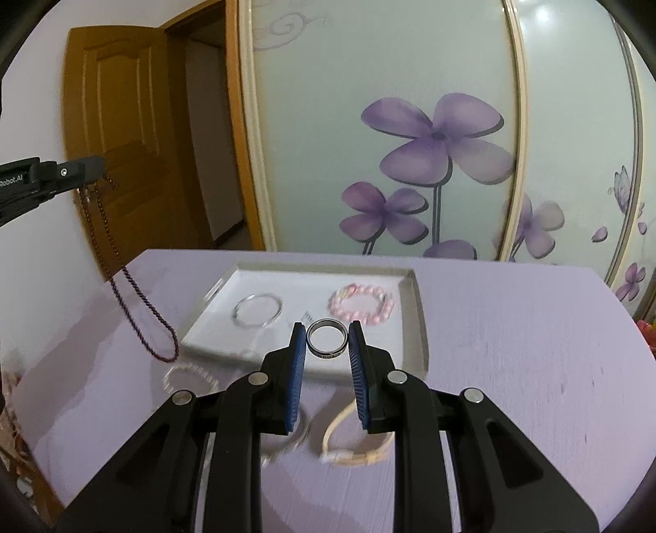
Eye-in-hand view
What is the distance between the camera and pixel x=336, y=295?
That's 36.0 centimeters.
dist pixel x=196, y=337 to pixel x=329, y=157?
My estimate is 59.7 centimeters.
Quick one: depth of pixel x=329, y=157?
Approximately 69.0 centimeters.
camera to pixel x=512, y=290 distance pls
Pixel x=512, y=290 sits about 33.7 centimeters away.
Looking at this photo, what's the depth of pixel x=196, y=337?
Approximately 30.2 centimeters.
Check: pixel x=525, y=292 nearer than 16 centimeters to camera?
nope
